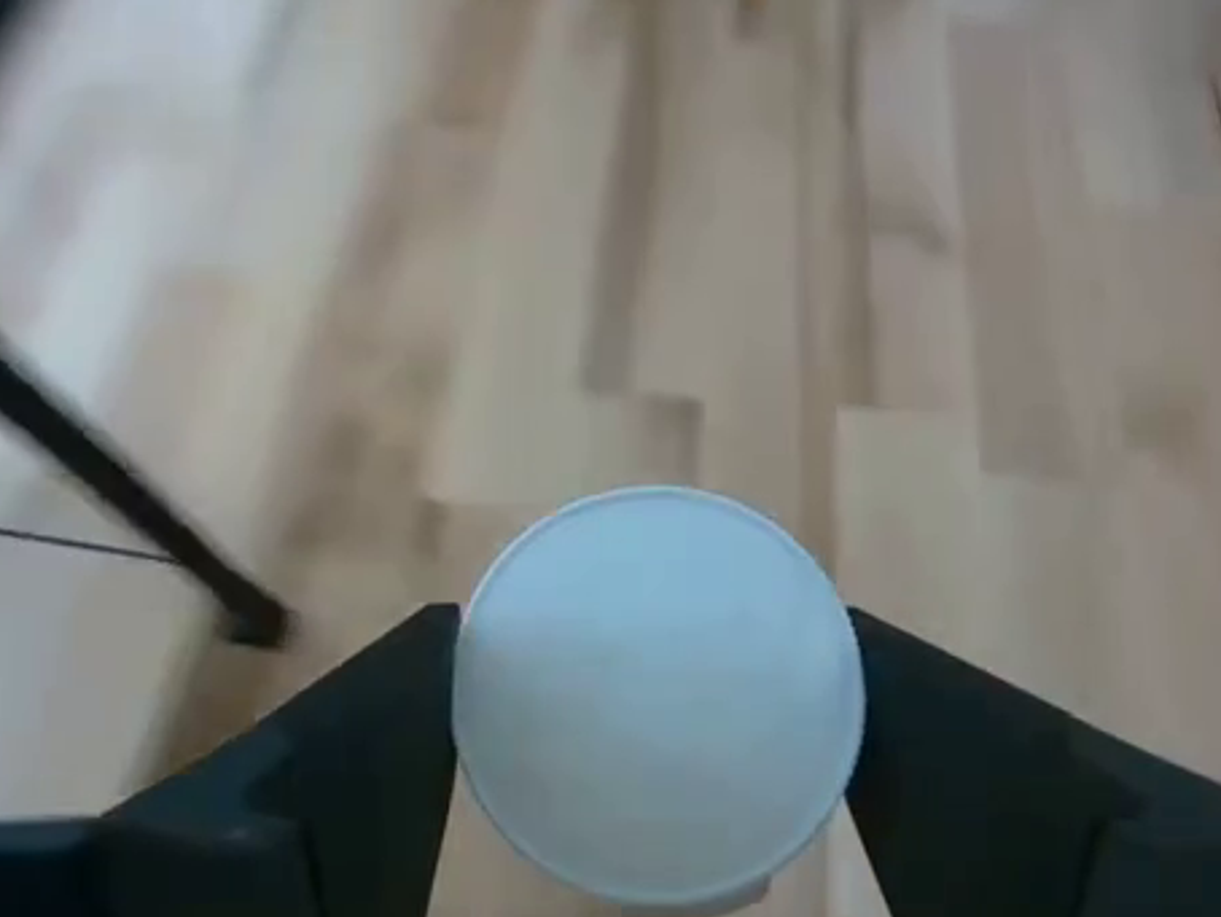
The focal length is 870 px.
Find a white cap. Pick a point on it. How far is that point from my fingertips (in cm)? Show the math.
Where the fingertips would meet: at (645, 644), depth ~ 11.0 cm
White cap: at (660, 700), depth ~ 9.5 cm
Ahead = object depth - fingertip depth = 9.5 - 11.0 = -1.5 cm
Right of the fingertips ~ 0.0 cm
Down from the fingertips ~ 0.4 cm
Total distance = sqrt(ahead**2 + right**2 + down**2) = sqrt((-1.5)**2 + 0.0**2 + 0.4**2) = 1.6 cm
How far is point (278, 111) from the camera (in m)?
0.38
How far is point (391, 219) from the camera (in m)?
0.34
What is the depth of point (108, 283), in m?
0.35
